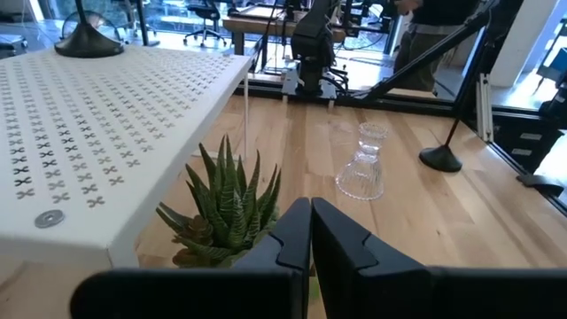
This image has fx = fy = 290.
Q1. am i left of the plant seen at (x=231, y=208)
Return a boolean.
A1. False

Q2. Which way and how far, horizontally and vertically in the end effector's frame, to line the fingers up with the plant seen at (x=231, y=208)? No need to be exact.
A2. 2 inches left and 2 inches down.

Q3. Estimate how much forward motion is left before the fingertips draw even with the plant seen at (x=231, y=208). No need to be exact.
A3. 4 inches.

